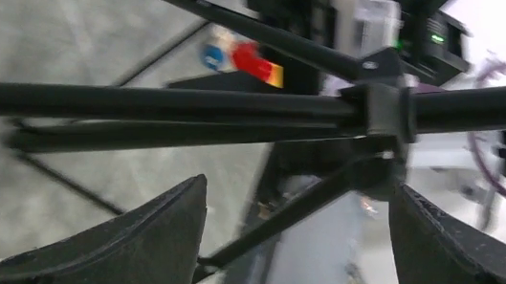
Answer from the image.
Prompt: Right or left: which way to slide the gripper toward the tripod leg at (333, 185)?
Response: Right.

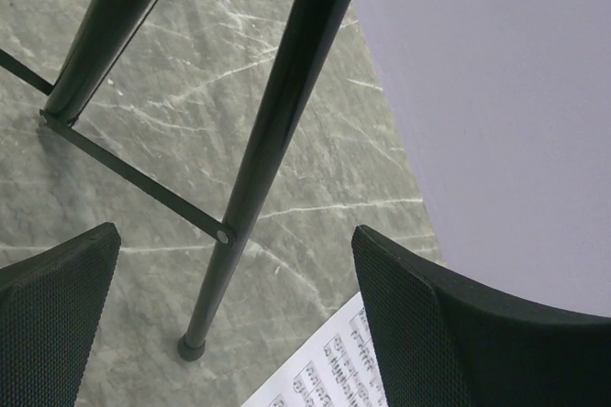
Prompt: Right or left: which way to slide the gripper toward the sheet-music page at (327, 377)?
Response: Right.

